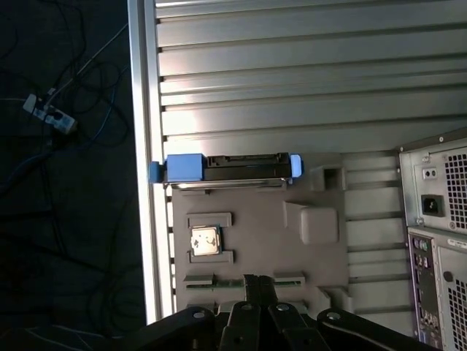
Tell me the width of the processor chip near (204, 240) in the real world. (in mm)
37 mm
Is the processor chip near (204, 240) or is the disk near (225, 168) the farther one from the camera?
the processor chip
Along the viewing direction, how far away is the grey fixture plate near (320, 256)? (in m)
0.364 m
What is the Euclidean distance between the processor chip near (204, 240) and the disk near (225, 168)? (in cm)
16.2 cm
